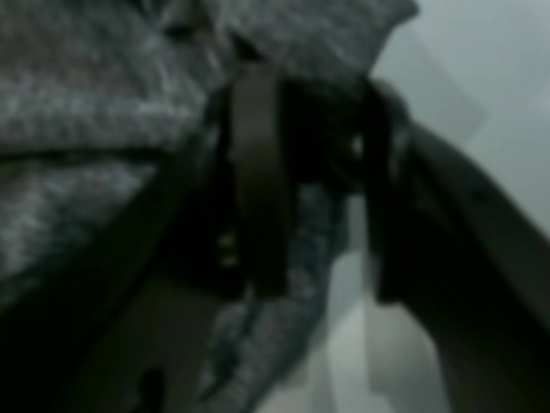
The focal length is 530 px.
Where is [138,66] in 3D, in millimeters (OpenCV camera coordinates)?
(-30, -31, 118)

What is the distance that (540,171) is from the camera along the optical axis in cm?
13.7

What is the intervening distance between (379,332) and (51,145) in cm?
8.8

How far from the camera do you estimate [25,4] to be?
11.4 centimetres

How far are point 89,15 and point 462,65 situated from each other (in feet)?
0.306

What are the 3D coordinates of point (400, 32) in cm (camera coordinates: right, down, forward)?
(3.3, -4.6, 13.5)

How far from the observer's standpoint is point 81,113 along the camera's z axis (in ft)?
0.381

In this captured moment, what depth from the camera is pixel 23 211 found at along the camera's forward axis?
0.383 feet

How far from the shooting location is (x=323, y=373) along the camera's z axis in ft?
0.442

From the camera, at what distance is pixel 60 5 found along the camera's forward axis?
11.6 cm

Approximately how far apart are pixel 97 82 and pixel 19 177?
2.6 cm

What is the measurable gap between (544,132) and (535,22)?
31mm

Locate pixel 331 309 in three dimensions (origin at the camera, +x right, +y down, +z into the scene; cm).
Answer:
(1.4, 2.5, 13.5)

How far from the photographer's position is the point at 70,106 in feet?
0.381

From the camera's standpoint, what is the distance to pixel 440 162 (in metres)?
0.083

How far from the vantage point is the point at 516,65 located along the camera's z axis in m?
0.137
